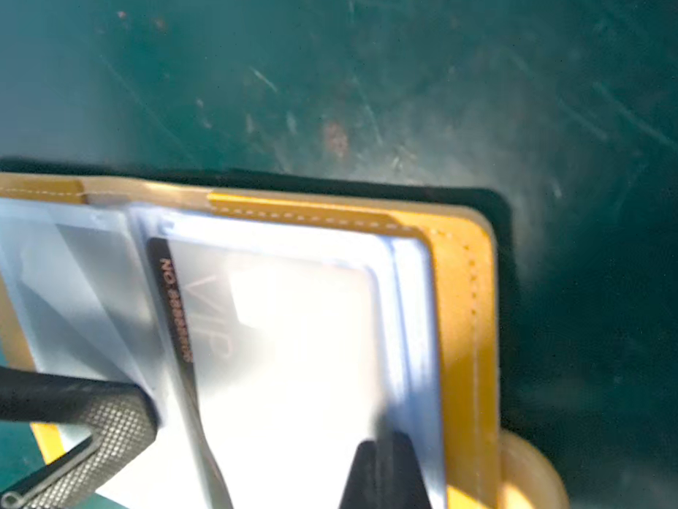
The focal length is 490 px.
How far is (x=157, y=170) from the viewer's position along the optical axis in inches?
4.57

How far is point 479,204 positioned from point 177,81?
0.067 metres

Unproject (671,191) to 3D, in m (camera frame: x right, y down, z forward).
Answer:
(0.047, -0.008, 0.065)

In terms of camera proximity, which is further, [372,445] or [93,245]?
[93,245]

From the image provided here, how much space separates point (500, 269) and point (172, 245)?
0.234 ft

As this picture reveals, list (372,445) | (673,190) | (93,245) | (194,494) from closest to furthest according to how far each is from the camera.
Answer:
(673,190), (372,445), (93,245), (194,494)

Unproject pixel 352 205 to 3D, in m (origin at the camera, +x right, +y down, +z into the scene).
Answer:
(0.003, -0.009, 0.088)

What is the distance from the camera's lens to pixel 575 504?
0.317 ft

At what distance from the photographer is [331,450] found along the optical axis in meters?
0.113

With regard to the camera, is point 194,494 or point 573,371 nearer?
point 573,371

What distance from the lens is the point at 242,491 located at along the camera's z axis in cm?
13.8

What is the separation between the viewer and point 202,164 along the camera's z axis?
0.108 m

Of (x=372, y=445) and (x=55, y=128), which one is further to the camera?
(x=55, y=128)

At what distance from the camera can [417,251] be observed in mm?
82

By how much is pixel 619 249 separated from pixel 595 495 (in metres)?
0.047

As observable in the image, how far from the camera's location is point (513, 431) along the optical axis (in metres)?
0.096

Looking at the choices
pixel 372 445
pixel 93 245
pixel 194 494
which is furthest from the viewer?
pixel 194 494

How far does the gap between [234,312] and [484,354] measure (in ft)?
0.178

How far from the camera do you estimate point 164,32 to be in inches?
3.87

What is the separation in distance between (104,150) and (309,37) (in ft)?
0.219

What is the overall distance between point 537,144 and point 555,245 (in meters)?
0.016

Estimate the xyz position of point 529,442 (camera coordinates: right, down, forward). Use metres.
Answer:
(0.036, 0.032, 0.096)

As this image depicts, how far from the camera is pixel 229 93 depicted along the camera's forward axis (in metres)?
0.097
